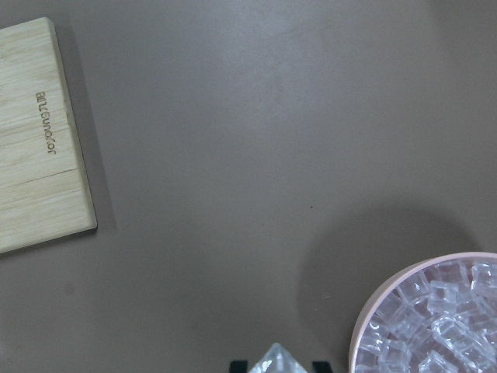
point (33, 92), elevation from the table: 1.7cm
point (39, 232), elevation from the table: 1.6cm
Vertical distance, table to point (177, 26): 0.0cm
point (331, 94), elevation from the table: 0.0cm
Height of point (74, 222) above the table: 1.6cm
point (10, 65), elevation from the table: 1.7cm
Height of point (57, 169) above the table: 1.7cm
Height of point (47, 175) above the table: 1.7cm
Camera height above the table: 38.4cm
